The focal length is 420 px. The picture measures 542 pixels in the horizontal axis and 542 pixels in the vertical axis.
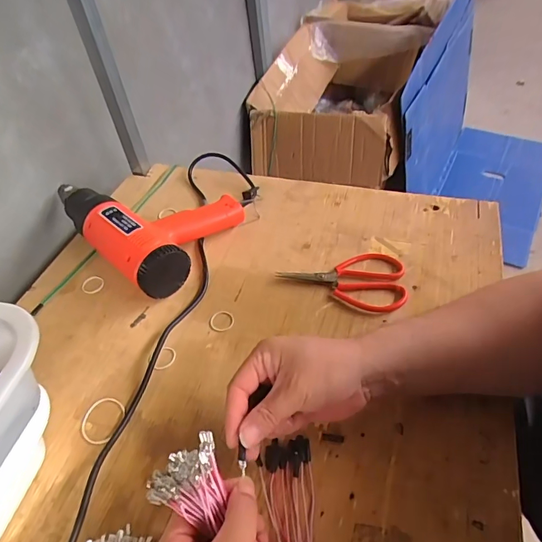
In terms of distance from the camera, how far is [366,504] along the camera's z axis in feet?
1.217

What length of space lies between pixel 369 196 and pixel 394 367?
354mm

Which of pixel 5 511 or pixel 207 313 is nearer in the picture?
pixel 5 511

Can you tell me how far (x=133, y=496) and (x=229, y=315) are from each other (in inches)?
8.35

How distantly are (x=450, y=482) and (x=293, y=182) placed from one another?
0.476 m

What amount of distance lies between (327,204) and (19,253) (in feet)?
1.531

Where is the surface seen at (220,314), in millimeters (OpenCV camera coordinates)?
(-62, 53, 520)

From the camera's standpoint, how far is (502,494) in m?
0.368

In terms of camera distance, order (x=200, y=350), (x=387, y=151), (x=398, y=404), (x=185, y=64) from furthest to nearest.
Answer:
(x=387, y=151) > (x=185, y=64) > (x=200, y=350) > (x=398, y=404)

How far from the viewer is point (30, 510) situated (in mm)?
391

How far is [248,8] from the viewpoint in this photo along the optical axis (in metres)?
1.580

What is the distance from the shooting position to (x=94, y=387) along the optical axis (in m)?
0.468

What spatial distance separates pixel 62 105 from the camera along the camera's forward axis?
67.5 centimetres

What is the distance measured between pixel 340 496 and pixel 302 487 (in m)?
0.034

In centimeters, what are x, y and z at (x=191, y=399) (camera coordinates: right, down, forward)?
(-8.4, 13.6, 44.9)

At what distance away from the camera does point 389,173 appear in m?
1.377

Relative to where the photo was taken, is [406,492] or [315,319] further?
[315,319]

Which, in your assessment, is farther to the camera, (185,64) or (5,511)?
(185,64)

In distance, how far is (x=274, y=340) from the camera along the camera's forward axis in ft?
1.246

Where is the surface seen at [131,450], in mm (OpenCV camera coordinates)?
(-138, 176, 418)

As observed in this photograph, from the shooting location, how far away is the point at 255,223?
24.85 inches

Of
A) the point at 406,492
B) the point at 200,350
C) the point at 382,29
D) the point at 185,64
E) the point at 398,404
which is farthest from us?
the point at 382,29

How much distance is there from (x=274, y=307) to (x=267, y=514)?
0.751ft
